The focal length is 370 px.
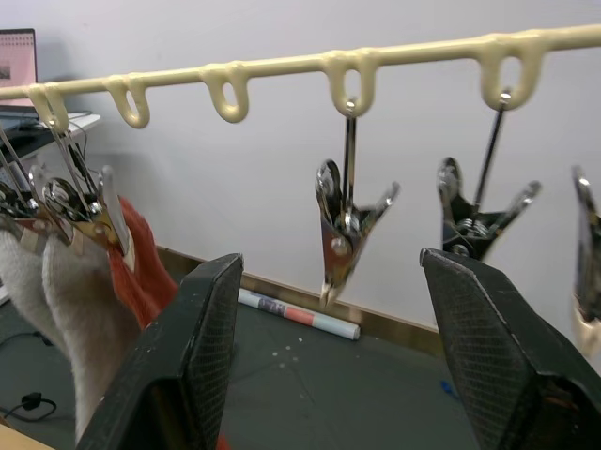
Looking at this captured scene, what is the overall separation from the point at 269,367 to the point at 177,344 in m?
1.071

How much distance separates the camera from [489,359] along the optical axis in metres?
0.070

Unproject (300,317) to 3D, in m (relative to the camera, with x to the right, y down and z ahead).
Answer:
(0.010, 0.298, 1.142)

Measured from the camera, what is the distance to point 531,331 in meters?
0.065

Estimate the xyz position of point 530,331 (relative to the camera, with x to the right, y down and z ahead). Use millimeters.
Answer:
(42, 20, 65)

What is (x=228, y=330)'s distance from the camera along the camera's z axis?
84mm

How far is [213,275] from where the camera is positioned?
0.084 meters

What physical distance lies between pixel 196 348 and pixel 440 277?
6.4cm

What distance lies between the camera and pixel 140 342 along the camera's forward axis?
67 mm

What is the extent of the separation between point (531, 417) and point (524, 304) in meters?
0.020

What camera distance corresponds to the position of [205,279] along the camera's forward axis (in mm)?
82

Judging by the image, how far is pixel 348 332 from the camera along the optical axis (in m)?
1.093

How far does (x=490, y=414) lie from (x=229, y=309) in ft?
0.192

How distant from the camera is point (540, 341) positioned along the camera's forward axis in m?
0.063

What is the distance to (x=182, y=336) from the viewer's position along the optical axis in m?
0.066

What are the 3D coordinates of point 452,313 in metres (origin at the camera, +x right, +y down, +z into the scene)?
(0.038, 0.022, 0.088)

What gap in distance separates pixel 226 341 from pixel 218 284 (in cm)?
1.4

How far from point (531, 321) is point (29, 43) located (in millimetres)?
1208
